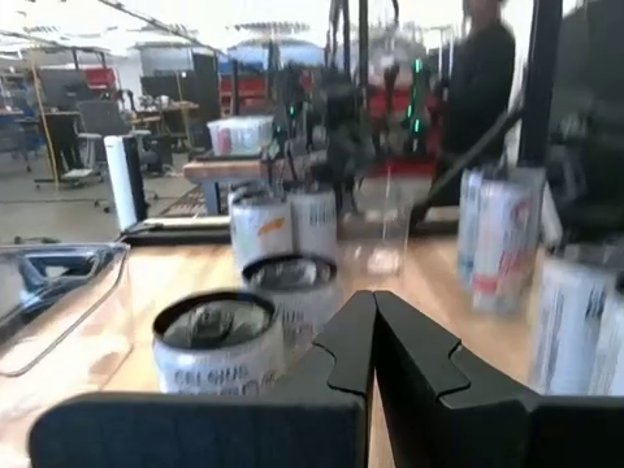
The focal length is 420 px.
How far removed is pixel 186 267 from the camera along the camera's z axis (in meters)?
0.643

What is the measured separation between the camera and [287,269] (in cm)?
23.8

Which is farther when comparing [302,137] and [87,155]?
[87,155]

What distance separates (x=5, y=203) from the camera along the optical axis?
4068 mm

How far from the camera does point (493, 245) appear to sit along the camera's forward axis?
456 mm

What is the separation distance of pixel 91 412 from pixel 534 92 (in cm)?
80.3

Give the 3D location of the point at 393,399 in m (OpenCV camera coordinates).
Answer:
(0.016, 0.033, 0.083)

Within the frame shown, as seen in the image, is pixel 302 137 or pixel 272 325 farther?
pixel 302 137

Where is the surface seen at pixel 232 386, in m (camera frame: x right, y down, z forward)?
(-0.033, 0.063, 0.175)

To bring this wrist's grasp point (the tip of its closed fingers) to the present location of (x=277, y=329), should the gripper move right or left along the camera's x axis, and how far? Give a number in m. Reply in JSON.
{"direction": "left", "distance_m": 0.033}

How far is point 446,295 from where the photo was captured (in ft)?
1.672

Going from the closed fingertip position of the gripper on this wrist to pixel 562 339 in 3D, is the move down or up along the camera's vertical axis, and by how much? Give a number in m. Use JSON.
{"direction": "down", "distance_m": 0.042}

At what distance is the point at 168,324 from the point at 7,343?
37.6 cm

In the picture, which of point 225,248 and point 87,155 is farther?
point 87,155

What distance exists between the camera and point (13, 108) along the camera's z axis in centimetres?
412.0

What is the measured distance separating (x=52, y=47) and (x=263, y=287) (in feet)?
16.227

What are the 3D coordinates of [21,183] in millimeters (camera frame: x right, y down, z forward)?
(-2819, -486, 4254)

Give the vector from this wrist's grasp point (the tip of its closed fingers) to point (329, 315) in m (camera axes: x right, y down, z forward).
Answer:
(-0.008, 0.024, 0.119)

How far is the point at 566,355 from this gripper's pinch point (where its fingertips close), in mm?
188

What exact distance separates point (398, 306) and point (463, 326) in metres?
0.386

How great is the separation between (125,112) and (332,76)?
417.1cm

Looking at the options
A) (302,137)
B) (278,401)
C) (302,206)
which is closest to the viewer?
(278,401)

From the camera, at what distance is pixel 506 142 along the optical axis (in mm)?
738

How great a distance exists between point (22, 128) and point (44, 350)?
465.5cm

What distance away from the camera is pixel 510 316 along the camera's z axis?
0.454 metres

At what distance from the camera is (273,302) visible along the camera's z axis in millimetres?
207

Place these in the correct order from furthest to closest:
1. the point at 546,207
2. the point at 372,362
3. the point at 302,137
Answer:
1. the point at 546,207
2. the point at 302,137
3. the point at 372,362
